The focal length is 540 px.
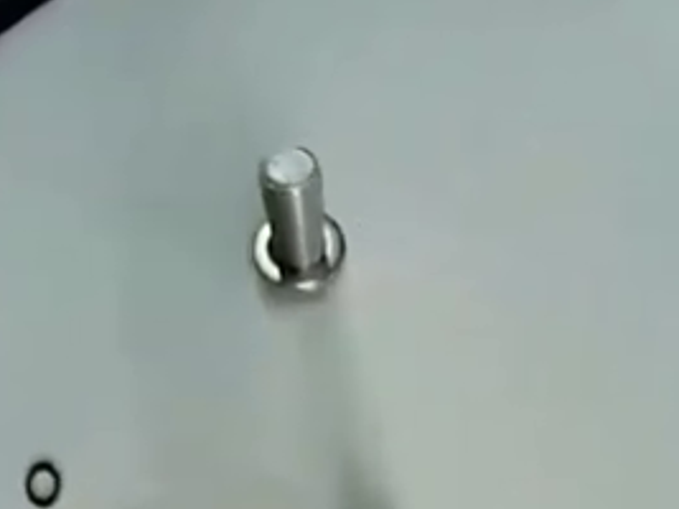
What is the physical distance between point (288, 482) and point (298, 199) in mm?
99

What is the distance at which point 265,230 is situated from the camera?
0.213 m

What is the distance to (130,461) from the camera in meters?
0.184

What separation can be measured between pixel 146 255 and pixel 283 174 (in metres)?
0.096

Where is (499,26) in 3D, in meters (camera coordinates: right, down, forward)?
(0.095, -0.148, 0.310)

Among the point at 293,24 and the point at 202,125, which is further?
the point at 293,24

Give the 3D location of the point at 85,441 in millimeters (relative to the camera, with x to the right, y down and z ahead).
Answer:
(-102, 68, 188)

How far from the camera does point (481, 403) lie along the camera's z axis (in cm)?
19.4

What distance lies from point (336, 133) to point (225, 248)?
79 mm

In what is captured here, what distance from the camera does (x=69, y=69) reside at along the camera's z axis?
0.984 ft

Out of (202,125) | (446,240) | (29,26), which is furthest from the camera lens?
(29,26)

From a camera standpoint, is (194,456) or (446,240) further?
(446,240)

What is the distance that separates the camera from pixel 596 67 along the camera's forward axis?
0.972 feet

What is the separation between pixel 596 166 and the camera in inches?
10.03

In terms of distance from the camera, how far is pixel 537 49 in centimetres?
30.0

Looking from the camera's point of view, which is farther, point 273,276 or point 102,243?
point 102,243

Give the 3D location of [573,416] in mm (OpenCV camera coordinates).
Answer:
(92, 59, 192)

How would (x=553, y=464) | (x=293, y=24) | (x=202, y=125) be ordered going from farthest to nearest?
(x=293, y=24) → (x=202, y=125) → (x=553, y=464)

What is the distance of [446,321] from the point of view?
0.692 ft

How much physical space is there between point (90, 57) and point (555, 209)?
28.2 centimetres

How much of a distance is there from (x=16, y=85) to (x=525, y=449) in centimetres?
35.7

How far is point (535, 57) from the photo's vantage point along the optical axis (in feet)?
0.971

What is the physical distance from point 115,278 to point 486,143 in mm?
183
